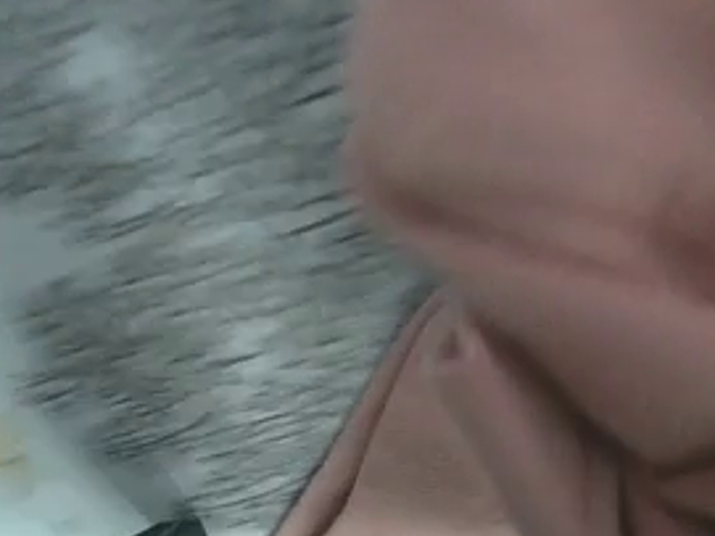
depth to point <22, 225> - 12 cm.
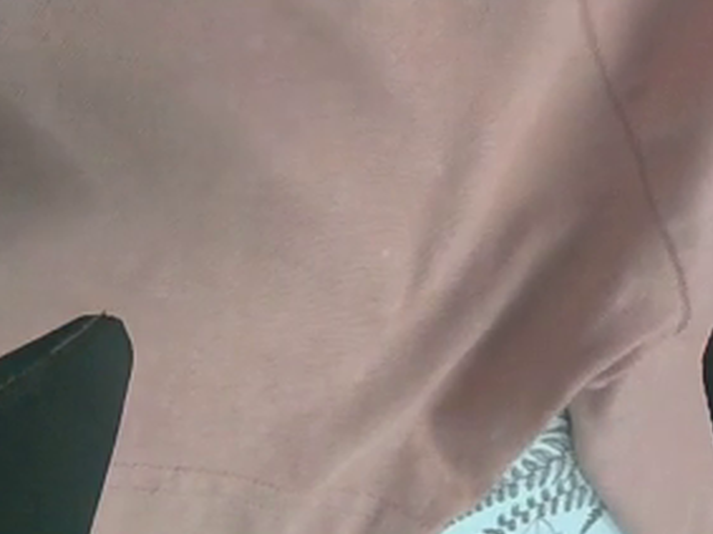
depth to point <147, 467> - 22 cm.
